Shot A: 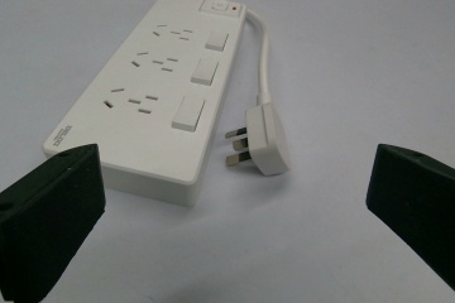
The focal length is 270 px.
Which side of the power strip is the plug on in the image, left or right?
right
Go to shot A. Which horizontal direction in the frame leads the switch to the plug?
right
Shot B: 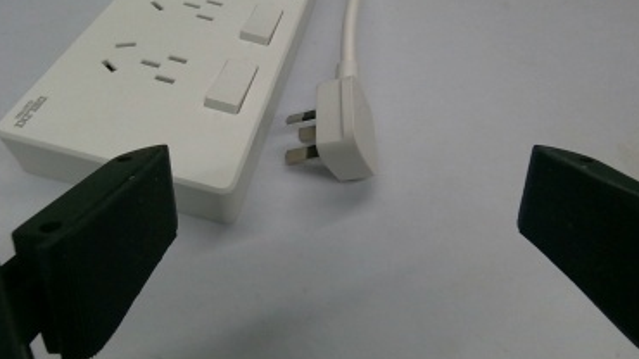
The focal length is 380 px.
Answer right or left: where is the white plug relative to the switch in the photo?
right
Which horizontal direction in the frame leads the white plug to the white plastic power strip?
left
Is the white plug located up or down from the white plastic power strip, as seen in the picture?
down
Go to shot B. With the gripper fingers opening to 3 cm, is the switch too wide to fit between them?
no
